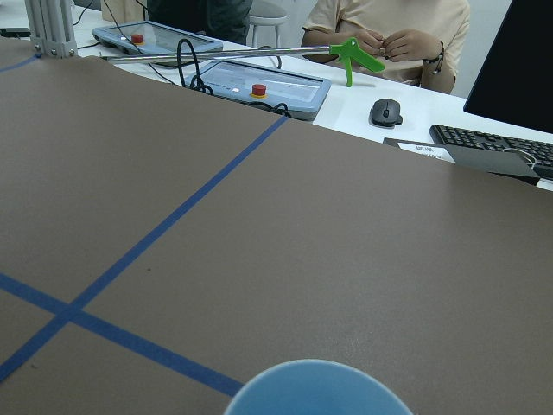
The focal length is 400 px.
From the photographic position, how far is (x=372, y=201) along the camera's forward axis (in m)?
0.425

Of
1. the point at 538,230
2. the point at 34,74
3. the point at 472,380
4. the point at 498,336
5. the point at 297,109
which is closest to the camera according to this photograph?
the point at 472,380

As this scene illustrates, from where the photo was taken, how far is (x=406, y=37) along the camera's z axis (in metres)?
1.080

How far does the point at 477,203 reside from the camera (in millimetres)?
451

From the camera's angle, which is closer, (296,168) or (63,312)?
(63,312)

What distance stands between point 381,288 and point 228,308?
124 millimetres

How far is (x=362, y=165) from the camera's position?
488mm

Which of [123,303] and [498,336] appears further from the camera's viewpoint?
[498,336]

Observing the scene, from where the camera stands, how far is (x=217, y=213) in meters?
0.372

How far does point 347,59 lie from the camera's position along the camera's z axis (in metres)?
1.021

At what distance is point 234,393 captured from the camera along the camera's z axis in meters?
0.232

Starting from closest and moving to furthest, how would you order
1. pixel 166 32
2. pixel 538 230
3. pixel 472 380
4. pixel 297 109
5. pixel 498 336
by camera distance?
pixel 472 380
pixel 498 336
pixel 538 230
pixel 297 109
pixel 166 32

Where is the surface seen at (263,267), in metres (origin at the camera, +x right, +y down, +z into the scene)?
(-0.011, 0.050, 0.321)

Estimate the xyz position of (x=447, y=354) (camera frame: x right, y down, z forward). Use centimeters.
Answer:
(11.8, 10.3, 27.6)

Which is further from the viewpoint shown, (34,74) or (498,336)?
(34,74)

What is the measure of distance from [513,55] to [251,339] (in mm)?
518

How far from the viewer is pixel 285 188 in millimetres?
423

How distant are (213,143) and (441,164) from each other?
0.294 meters

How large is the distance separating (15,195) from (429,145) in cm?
56.4

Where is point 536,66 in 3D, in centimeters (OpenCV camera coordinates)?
(34.6, -18.7, 52.9)

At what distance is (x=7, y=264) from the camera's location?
0.288 metres

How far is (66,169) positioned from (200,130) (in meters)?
0.167

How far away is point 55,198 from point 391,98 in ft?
2.869
